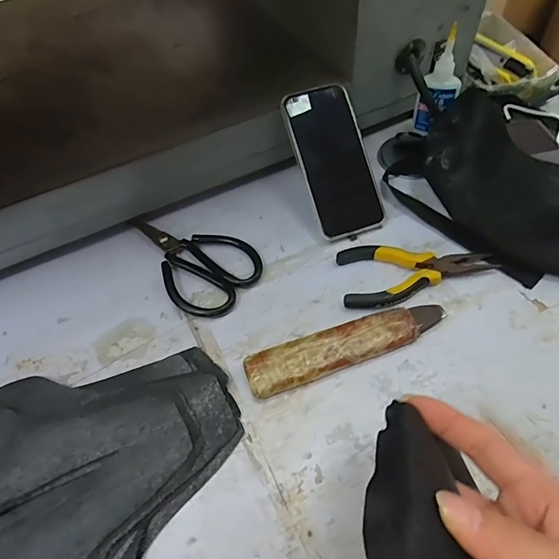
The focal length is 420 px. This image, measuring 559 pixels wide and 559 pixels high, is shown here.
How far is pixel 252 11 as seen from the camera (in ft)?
2.071

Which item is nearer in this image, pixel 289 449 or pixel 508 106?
pixel 289 449

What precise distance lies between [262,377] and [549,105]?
543mm

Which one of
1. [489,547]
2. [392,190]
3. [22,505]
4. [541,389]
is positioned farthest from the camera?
[392,190]

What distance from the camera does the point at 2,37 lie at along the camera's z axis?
61.7 cm

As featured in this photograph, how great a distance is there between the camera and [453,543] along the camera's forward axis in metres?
0.193

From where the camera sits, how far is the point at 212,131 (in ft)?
1.536

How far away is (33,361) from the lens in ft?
1.341

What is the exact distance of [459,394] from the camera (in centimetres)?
36.1

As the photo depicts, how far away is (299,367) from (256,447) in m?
0.075

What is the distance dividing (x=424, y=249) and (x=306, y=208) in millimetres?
140

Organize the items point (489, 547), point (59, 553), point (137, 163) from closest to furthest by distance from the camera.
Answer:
point (489, 547)
point (59, 553)
point (137, 163)

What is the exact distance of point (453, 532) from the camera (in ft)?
0.640

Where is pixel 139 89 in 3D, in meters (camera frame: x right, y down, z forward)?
(-0.171, -0.232, 0.518)

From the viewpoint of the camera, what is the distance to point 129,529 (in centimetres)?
31.3

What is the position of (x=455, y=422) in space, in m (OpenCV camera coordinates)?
(0.104, 0.085, 0.252)

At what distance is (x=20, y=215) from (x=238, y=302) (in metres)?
0.231

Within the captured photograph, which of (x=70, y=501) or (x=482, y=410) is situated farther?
(x=482, y=410)

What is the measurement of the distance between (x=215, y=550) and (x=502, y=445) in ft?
0.701

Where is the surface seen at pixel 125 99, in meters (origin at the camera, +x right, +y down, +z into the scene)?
(-0.183, -0.214, 0.505)

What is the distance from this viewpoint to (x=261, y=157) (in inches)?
19.29

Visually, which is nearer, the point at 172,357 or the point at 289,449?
the point at 289,449

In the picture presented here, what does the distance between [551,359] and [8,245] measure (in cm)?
52.4
